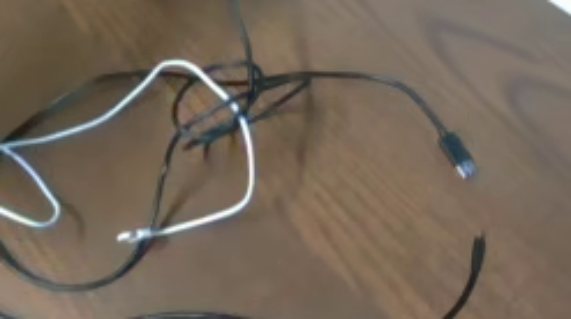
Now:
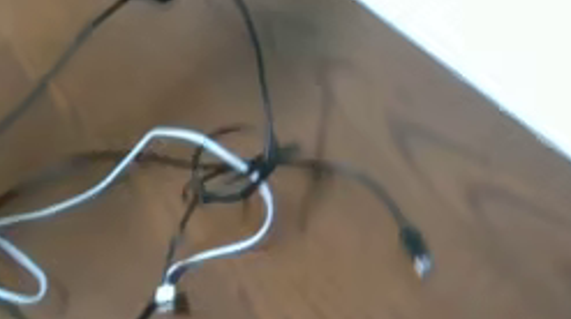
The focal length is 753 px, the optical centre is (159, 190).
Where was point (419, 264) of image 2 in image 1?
[460, 164]
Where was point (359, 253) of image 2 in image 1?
[396, 155]
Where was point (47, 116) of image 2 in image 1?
[67, 38]
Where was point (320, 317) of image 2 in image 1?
[358, 223]
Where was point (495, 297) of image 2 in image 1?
[540, 191]
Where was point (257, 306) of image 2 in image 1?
[294, 215]
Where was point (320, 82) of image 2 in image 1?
out of view
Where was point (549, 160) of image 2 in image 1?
out of view
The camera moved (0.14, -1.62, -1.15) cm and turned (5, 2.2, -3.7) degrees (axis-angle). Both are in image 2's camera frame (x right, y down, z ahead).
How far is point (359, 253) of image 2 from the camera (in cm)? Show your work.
Match in image 1: (396, 155)
Lens distortion: small
Without the rotation = (396, 155) rotated by (-5, -2.2, 3.7) degrees = (364, 235)
Parallax in y = 235 - 253 = -18 px
Pixels from centre = 235 - 190 = 45 px
Depth = (focal length * move down - pixels from centre * move ahead) / parallax = (753 * (-1.62) - 45 * (-1.15)) / (-18) = (-1219.86 - (-51.75)) / (-18) = -1168.11 / (-18) = 64.9 cm
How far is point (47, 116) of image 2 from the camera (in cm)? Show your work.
Match in image 1: (67, 38)
Lens distortion: small
Without the rotation = (67, 38) rotated by (-5, -2.2, 3.7) degrees = (47, 98)
Parallax in y = 98 - 116 = -18 px
Pixels from centre = 98 - 190 = -92 px
Depth = (focal length * move down - pixels from centre * move ahead) / parallax = (753 * (-1.62) - (-92) * (-1.15)) / (-18) = (-1219.86 - 105.8) / (-18) = -1325.66 / (-18) = 73.6 cm
